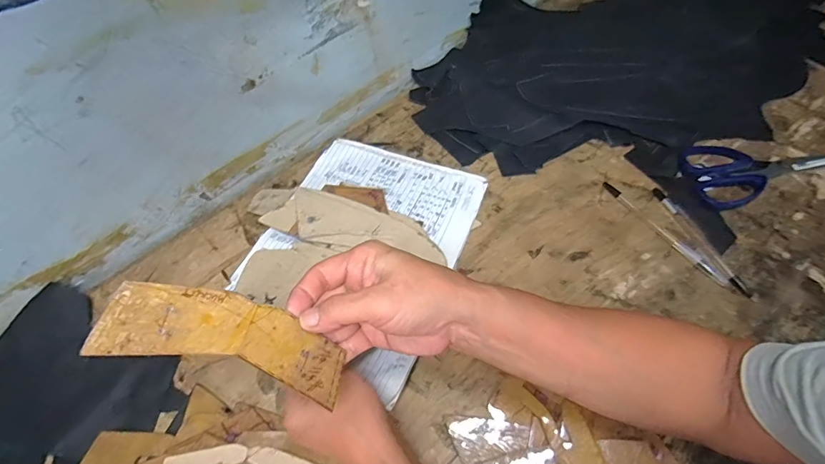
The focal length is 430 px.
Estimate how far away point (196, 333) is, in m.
0.246
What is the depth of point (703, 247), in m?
0.441
